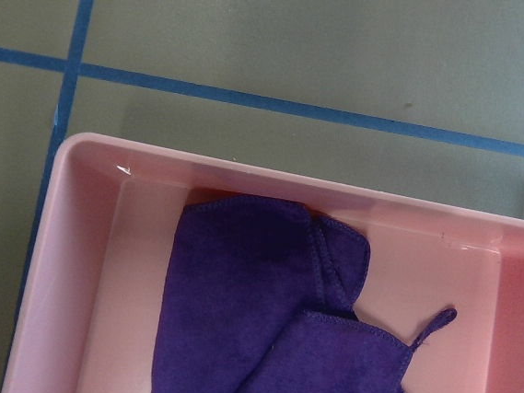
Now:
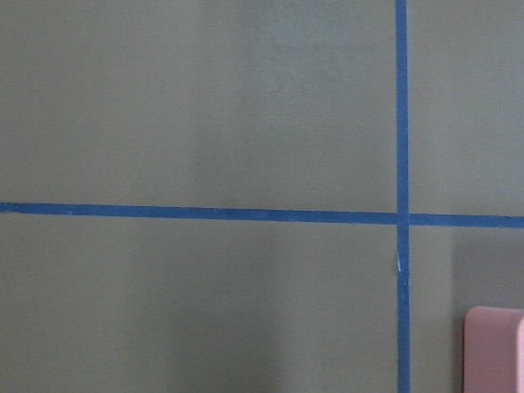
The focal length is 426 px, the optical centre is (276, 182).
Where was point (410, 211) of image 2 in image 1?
[82, 60]
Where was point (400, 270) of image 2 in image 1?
[56, 124]
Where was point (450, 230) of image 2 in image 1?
[125, 88]
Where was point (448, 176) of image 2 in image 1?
[136, 29]
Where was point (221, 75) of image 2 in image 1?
out of view
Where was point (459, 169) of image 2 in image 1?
[150, 24]
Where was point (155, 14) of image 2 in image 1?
out of view
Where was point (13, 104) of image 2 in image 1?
out of view
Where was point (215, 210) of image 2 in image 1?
out of view
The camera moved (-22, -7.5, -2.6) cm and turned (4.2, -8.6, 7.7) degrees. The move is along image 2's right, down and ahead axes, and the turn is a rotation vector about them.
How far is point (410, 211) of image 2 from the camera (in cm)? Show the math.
Match in image 1: (82, 60)
Lens distortion: small
With the camera's turn undone = (82, 60) rotated by (-4.2, 8.6, -7.7) degrees = (146, 120)
Shift in x = 146 - 410 = -264 px
Pixels from centre = 146 - 276 = -130 px
Depth = (focal length × move right - pixels from centre × move ahead) / shift = (426 × (-22) - (-130) × (-2.6)) / (-264) = (-9372 - 338) / (-264) = -9710 / (-264) = 36.8 cm
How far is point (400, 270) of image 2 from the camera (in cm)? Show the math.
Match in image 1: (56, 124)
Lens distortion: small
With the camera's turn undone = (56, 124) rotated by (-4.2, 8.6, -7.7) degrees = (129, 182)
Shift in x = 129 - 400 = -271 px
Pixels from centre = 129 - 276 = -147 px
Depth = (focal length × move right - pixels from centre × move ahead) / shift = (426 × (-22) - (-147) × (-2.6)) / (-271) = (-9372 - 382.2) / (-271) = -9754.2 / (-271) = 36.0 cm
